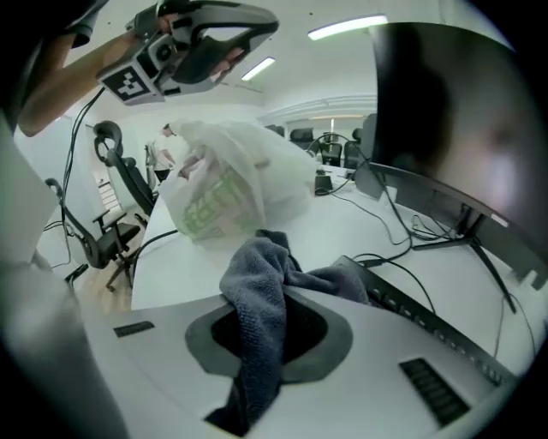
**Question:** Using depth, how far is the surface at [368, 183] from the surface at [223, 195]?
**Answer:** About 38.6cm

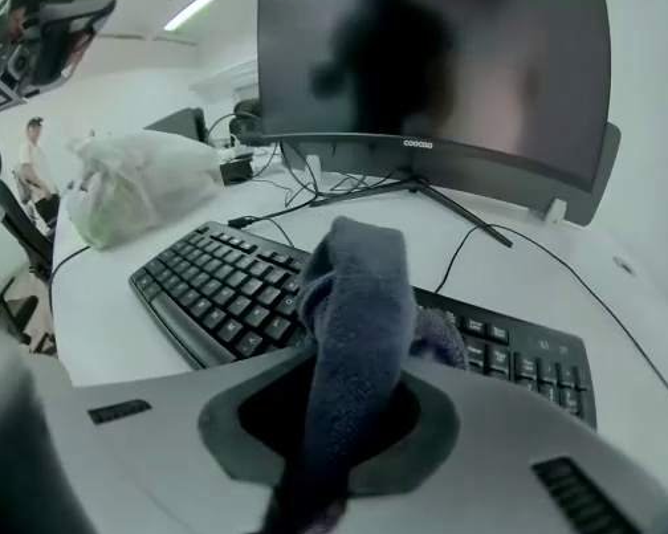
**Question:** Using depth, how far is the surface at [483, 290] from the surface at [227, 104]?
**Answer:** About 476.0cm

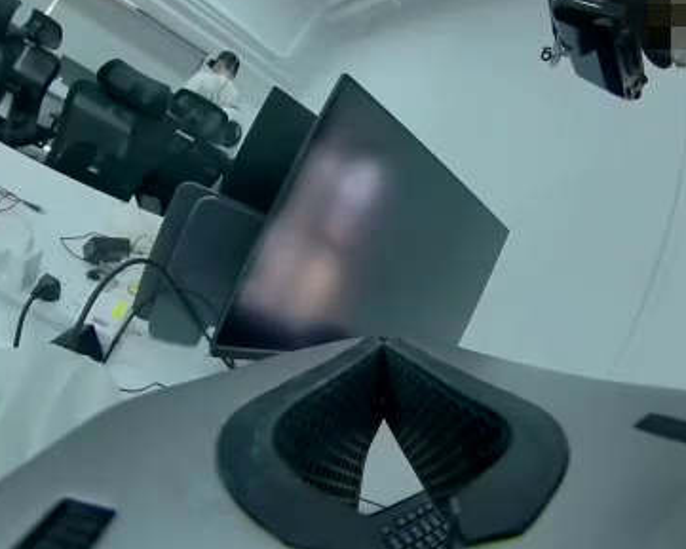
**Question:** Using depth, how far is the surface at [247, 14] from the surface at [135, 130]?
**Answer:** About 182.1cm

